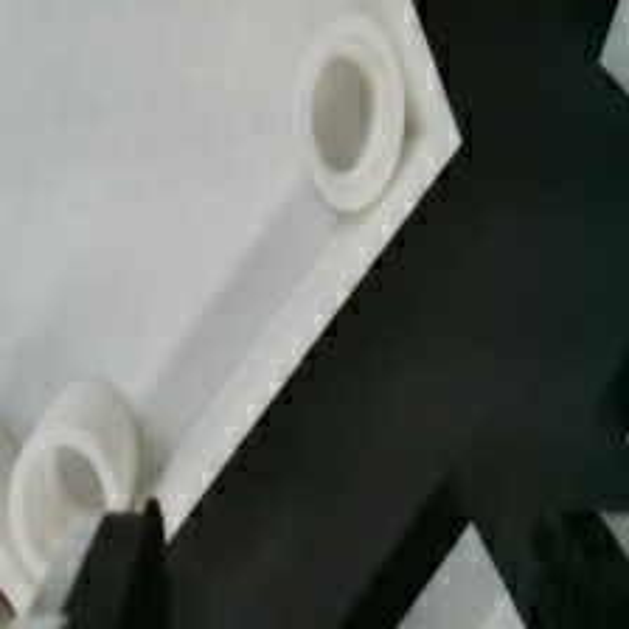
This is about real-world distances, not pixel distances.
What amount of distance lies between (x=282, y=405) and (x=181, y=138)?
6.6cm

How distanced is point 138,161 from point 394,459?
116 mm

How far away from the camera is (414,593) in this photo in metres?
0.19

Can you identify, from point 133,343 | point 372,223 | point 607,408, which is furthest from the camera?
point 607,408

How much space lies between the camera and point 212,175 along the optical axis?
15.5 centimetres

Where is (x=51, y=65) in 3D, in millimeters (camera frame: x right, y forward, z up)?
(-86, 143, 44)

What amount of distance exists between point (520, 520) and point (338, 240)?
115 millimetres

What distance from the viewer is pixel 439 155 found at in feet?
0.46

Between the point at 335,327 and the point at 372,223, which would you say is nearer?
the point at 372,223

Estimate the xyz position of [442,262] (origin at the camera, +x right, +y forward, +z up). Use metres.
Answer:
(0.049, 0.175, 0.010)

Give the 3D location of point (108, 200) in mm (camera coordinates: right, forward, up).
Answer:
(-72, 151, 21)

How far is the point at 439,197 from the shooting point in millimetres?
171

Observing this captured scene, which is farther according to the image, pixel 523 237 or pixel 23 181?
pixel 523 237

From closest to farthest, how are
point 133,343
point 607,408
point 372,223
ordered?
point 372,223, point 133,343, point 607,408

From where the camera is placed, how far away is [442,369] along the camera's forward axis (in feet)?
0.59

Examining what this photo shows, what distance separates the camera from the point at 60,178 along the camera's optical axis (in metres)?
0.15

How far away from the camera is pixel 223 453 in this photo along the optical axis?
14.2 centimetres

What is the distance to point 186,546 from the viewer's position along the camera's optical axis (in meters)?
0.17

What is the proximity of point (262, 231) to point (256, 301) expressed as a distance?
15 millimetres

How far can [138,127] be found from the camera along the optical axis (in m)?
0.15

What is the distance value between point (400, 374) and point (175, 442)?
0.290 feet

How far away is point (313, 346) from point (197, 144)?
0.06 meters

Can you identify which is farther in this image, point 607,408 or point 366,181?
point 607,408
